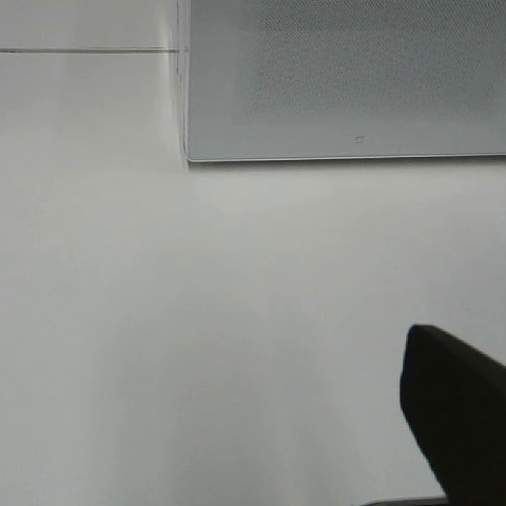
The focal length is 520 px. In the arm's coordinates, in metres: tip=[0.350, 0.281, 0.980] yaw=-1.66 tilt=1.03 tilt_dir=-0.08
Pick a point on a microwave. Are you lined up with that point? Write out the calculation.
Microwave: at (357, 75)
Going straight down, the gripper lands: below the picture
Gap right in the picture ≈ 0.141 m
Gap up in the picture ≈ 0.340 m
Picture right, in the arm's axes = (cos(yaw), sin(yaw)) = (cos(-1.66), sin(-1.66)) = (-0.089, -0.996)
Picture up, in the arm's axes = (-sin(yaw), cos(yaw)) = (0.996, -0.089)
Move = gap right × picture right + gap up × picture up = 0.141 × (-0.089, -0.996) + 0.340 × (0.996, -0.089) = (0.326, -0.171) m
New position = tip + move = (0.350, 0.281) + (0.326, -0.171) = (0.676, 0.110) m
Length of the move = √(0.326² + (-0.171)²) = 0.368 m
Lined up (within 0.02 m)? 0.368 ≥ 0.02, so no
